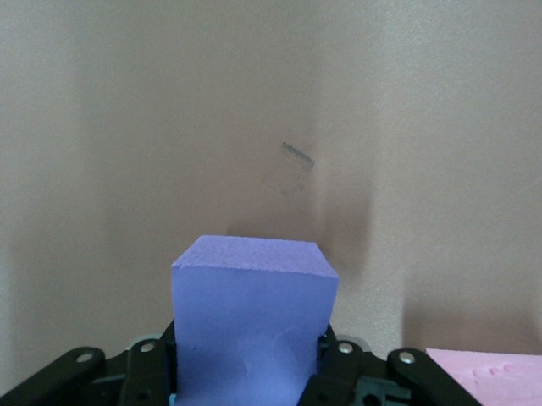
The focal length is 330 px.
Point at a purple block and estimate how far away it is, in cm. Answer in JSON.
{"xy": [255, 298], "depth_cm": 11.6}
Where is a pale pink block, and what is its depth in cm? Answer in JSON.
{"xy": [501, 380], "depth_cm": 14.7}
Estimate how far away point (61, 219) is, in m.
0.194
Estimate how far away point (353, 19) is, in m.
0.161
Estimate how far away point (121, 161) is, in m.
0.185
